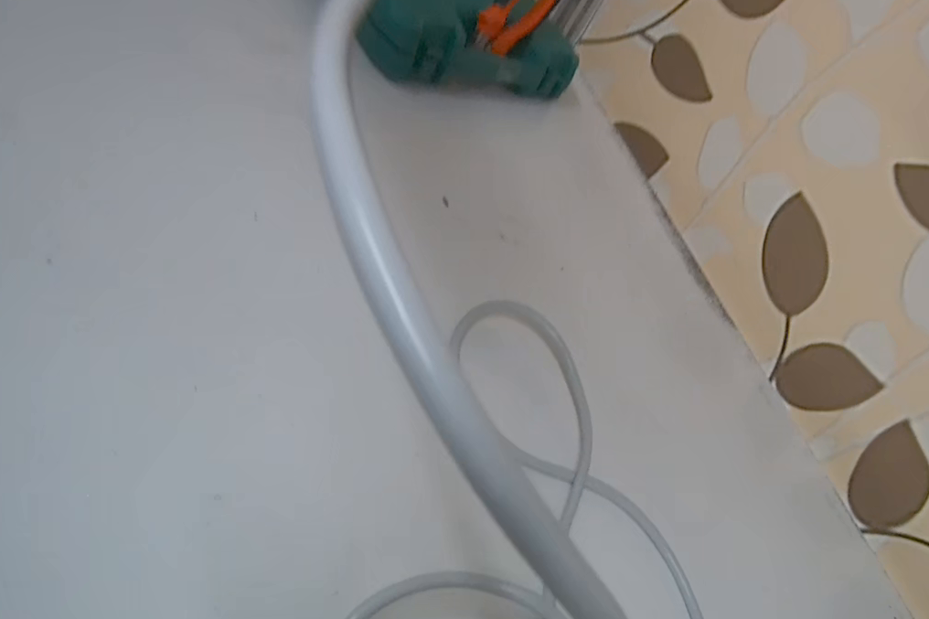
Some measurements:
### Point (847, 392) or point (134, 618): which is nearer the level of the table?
point (134, 618)

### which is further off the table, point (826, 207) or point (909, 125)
point (909, 125)

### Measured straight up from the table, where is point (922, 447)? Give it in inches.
3.0 inches

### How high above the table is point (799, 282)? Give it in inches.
2.9 inches

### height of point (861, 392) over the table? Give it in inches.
2.4 inches

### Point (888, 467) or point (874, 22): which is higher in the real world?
point (874, 22)

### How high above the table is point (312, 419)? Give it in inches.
0.0 inches

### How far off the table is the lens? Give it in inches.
11.1 inches

